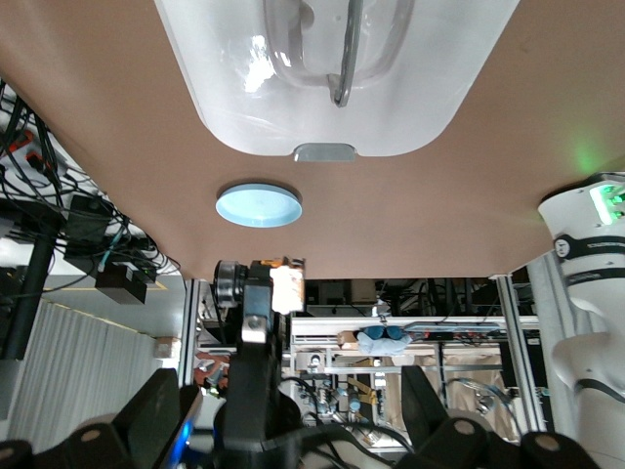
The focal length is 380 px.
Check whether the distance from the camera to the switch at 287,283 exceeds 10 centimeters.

yes

